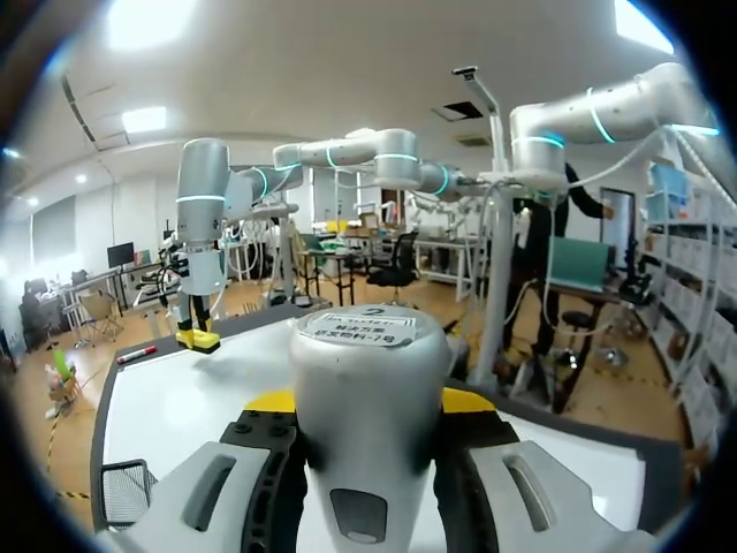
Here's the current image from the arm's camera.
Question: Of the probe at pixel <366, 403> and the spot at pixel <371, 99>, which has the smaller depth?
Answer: the probe at pixel <366, 403>

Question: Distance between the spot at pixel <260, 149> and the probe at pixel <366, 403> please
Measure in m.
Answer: 4.89 m

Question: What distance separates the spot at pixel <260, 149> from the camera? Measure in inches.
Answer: 144 in

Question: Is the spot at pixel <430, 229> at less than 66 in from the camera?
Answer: no

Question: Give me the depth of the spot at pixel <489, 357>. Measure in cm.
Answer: 101 cm

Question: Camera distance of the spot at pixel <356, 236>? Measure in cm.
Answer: 438 cm

